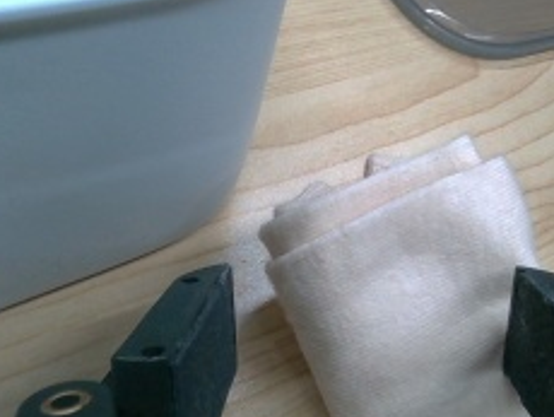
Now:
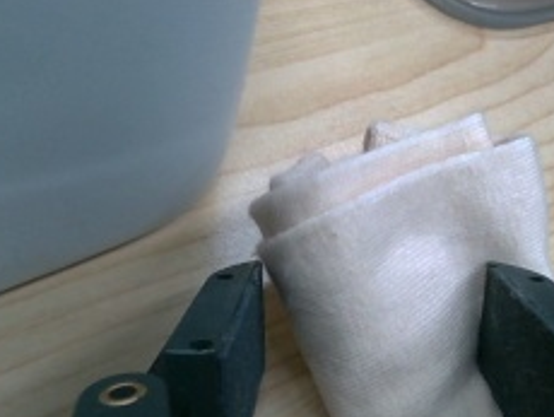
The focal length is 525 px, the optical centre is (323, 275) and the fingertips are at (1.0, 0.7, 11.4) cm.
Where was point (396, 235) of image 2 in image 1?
[386, 258]
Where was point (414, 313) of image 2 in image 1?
[399, 330]
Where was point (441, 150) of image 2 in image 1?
[433, 172]
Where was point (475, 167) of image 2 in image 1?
[463, 185]
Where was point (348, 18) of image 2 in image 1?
[352, 49]
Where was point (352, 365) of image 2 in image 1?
[342, 374]
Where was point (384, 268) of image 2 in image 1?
[368, 289]
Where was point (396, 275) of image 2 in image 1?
[380, 295]
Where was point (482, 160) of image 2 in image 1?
[469, 178]
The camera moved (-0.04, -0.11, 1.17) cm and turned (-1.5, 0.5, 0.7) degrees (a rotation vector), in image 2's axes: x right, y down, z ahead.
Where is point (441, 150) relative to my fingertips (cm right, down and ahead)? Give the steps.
In image 1: (433, 172)
Lens distortion: small
Without the rotation = (433, 172) rotated by (1.5, -0.5, -0.7) degrees = (427, 157)
Parallax in x = 427 - 441 = -14 px
Pixels from centre = 427 - 323 = 104 px
Depth = (focal length · move right - pixels from centre · move ahead) / parallax = (525 · (-0.04) - 104 · 1.17) / (-14) = (-21 - 121.68) / (-14) = -142.68 / (-14) = 10.2 cm
Right of the camera = (x - centre x) · depth / focal length = (441 - 323) · 10.2 / 525 = 2.3 cm
Down from the camera = (y - centre y) · depth / focal length = (150 - 275) · 10.2 / 525 = -2.4 cm
Offset = (right, down, depth) - fingertips = (2.3, -2.4, 10.2) - (1.0, 0.7, 11.4) = (1.3, -3.1, -1.2) cm
Between the fingers? no
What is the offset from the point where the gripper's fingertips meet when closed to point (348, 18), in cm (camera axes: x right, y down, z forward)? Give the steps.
In image 1: (352, 49)
Lens distortion: small, but the shift is too small to rely on once the turn is undone
Estimated depth ≈ 17.5 cm
Right of the camera = (x - centre x) · depth / focal length = (348 - 323) · 17.5 / 525 = 0.8 cm
Down from the camera = (y - centre y) · depth / focal length = (18 - 275) · 17.5 / 525 = -8.6 cm
Offset = (right, down, depth) - fingertips = (0.8, -8.6, 17.5) - (1.0, 0.7, 11.4) = (-0.2, -9.3, 6.1) cm
Between the fingers? no
